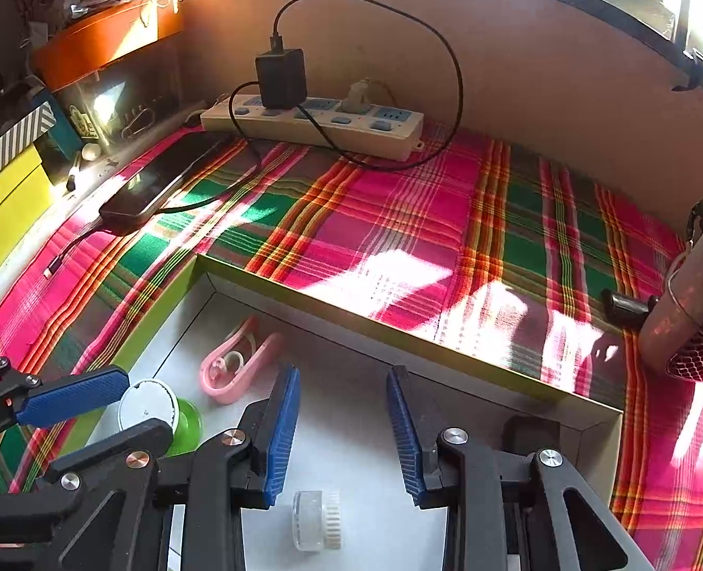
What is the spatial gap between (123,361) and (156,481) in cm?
9.8

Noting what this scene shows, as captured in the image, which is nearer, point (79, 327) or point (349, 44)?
point (79, 327)

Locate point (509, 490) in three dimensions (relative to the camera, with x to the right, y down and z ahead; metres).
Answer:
(0.041, 0.052, 0.063)

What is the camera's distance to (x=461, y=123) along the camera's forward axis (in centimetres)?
33.9

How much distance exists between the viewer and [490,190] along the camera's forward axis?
0.265 meters

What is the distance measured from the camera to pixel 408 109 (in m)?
0.351

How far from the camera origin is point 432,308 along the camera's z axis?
0.187 metres

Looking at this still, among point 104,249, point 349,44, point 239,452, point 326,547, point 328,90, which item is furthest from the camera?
point 328,90

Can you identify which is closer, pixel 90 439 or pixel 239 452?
pixel 239 452

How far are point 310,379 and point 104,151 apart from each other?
45.7 centimetres

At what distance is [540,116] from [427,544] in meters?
0.400

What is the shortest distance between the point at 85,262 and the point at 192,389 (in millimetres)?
178

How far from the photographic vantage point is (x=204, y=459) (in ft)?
0.216

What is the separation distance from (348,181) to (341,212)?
0.140ft

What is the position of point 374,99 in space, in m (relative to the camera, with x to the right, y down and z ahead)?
(0.030, -0.232, 0.356)

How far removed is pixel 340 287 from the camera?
19.5 centimetres

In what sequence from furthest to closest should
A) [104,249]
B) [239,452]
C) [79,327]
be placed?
[104,249] > [79,327] > [239,452]

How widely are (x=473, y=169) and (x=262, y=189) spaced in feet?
0.652

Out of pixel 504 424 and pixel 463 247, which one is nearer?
pixel 504 424

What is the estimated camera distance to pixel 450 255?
0.214 metres

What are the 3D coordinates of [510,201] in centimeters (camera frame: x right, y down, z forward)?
(14.1, -7.5, 25.7)

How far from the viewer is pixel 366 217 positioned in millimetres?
236

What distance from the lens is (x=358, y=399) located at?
0.152 metres
